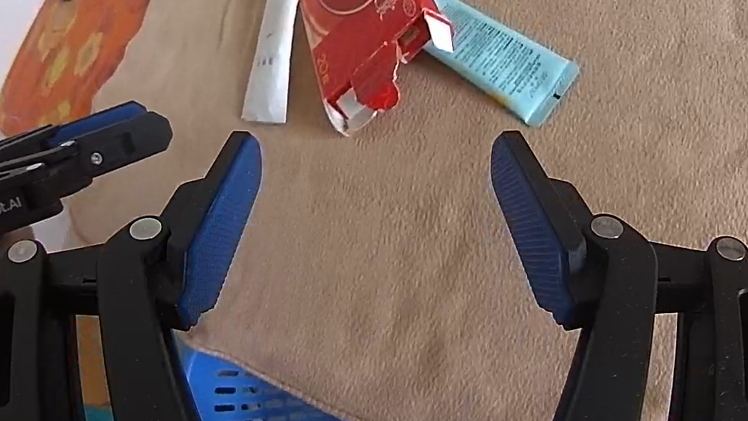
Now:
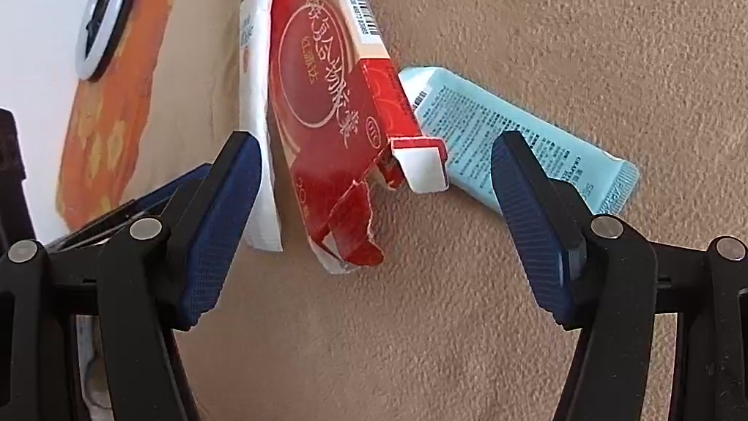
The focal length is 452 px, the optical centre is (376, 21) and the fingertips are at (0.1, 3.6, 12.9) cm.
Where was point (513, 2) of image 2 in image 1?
out of view
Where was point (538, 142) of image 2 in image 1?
[511, 42]
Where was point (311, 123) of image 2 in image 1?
[345, 11]
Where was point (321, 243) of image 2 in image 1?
[335, 102]
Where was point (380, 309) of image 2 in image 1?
[371, 165]
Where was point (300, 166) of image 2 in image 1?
[325, 44]
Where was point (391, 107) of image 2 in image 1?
out of view
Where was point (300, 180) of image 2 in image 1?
[323, 56]
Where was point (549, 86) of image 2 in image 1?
[521, 13]
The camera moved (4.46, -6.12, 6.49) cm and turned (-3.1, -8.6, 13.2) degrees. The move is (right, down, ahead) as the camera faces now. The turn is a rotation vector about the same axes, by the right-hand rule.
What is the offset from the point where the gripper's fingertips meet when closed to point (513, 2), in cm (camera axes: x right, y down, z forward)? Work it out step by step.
In image 1: out of view, so can't triangulate
Estimated depth ≈ 17.5 cm
Right of the camera ≈ 5.5 cm
Down from the camera ≈ -0.8 cm
From the fingertips = (right, down, depth) − fingertips = (5.5, -0.8, 17.5) − (0.1, 3.6, 12.9) = (5.4, -4.4, 4.6) cm
Is that point where the fingertips would close? no
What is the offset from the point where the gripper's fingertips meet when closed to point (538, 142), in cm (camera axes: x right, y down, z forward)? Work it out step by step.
In image 1: (511, 42)
Lens distortion: small
Without the rotation = (511, 42) rotated by (3.1, 8.6, -13.2) degrees = (587, -23)
Disparity in y = -23 − 142 = -165 px
Pixels from centre = -23 − 21 = -44 px
Depth = (focal length × move down − pixels from centre × move ahead) / disparity = (452 × (-6.12) − (-44) × 6.49) / (-165) = (-2766.24 − (-285.56)) / (-165) = -2480.68 / (-165) = 15.0 cm
Right of the camera ≈ 5.8 cm
Down from the camera ≈ 4.3 cm
From the fingertips = (right, down, depth) − fingertips = (5.8, 4.3, 15.0) − (0.1, 3.6, 12.9) = (5.7, 0.7, 2.1) cm
Is that point where the fingertips would close? no
